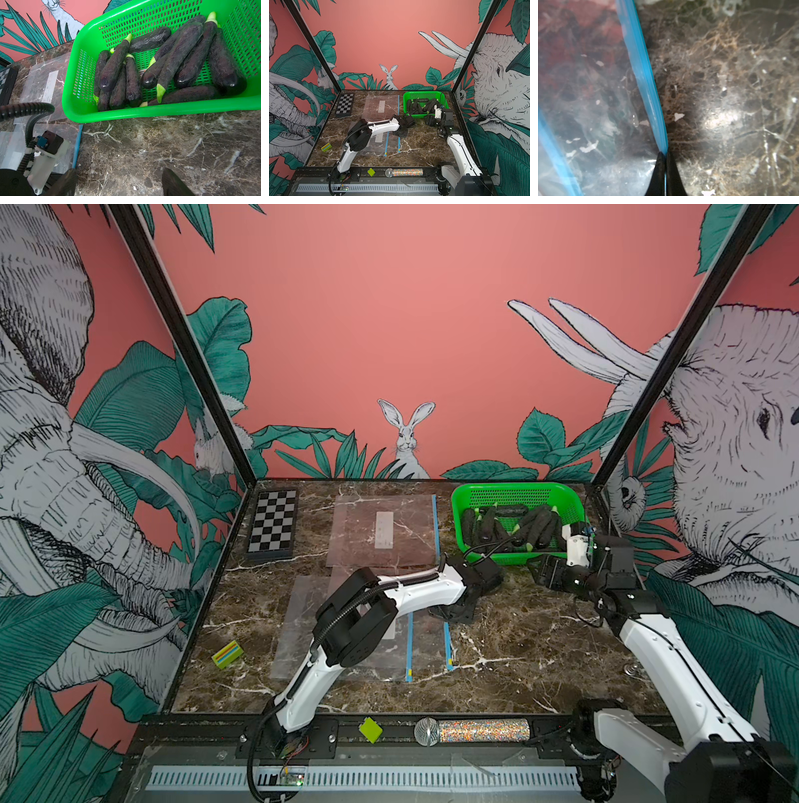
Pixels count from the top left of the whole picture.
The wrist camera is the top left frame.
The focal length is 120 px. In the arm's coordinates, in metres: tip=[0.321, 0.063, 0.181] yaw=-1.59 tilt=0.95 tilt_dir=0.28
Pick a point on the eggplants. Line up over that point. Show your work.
Eggplants: pixel (181, 53)
Going straight down, the gripper lands at: (149, 168)
Gap right in the picture ≈ 0.090 m
Gap up in the picture ≈ 0.191 m
Picture right, in the arm's axes = (cos(yaw), sin(yaw)) = (cos(-1.59), sin(-1.59)) = (-0.019, -1.000)
Picture up, in the arm's axes = (-sin(yaw), cos(yaw)) = (1.000, -0.019)
Move = gap right * picture right + gap up * picture up = 0.090 * (-0.019, -1.000) + 0.191 * (1.000, -0.019) = (0.189, -0.094) m
Target = tip + move = (0.321, 0.063) + (0.189, -0.094) = (0.510, -0.031) m
Length of the move = sqrt(0.189^2 + (-0.094)^2) = 0.211 m
Lined up to begin with (within 0.02 m)? 0.211 >= 0.02, so no
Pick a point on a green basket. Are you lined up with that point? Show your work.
Green basket: pixel (151, 113)
Going straight down, the gripper lands at: (149, 168)
Gap right in the picture ≈ 0.024 m
Gap up in the picture ≈ 0.072 m
Picture right, in the arm's axes = (cos(yaw), sin(yaw)) = (cos(-1.59), sin(-1.59)) = (-0.019, -1.000)
Picture up, in the arm's axes = (-sin(yaw), cos(yaw)) = (1.000, -0.019)
Move = gap right * picture right + gap up * picture up = 0.024 * (-0.019, -1.000) + 0.072 * (1.000, -0.019) = (0.072, -0.025) m
Target = tip + move = (0.321, 0.063) + (0.072, -0.025) = (0.393, 0.038) m
Length of the move = sqrt(0.072^2 + (-0.025)^2) = 0.076 m
Lined up (within 0.02 m)? 0.076 >= 0.02, so no
